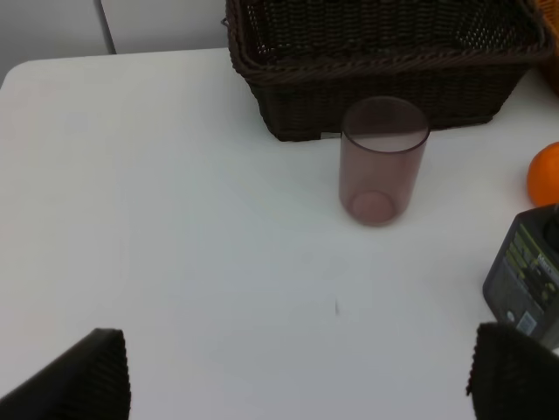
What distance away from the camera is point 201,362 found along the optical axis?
40.1cm

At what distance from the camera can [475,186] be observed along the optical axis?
1.672ft

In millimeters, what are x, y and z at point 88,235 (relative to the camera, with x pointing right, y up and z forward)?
(-172, -25, 485)

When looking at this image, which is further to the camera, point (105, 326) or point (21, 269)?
point (21, 269)

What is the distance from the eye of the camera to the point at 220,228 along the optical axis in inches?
19.12

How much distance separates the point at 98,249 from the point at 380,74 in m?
0.295

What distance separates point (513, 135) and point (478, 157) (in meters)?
0.054

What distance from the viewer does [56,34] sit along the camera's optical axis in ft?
2.244

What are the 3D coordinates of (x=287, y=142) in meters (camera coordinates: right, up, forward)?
(0.010, 0.069, 0.559)

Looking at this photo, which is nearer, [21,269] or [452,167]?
[21,269]

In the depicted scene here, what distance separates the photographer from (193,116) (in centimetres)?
59.1

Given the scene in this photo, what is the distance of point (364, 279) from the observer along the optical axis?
0.445 meters

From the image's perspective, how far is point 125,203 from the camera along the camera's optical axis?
509mm

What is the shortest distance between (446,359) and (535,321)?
70 millimetres

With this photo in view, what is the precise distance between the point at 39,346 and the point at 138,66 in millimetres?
369

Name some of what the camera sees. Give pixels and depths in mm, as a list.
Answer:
- dark square pump bottle (527,292): 367 mm
- label (534,269): 352 mm

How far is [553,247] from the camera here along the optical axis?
337 mm

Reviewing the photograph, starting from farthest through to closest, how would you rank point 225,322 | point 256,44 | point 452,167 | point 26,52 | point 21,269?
point 26,52
point 256,44
point 452,167
point 21,269
point 225,322
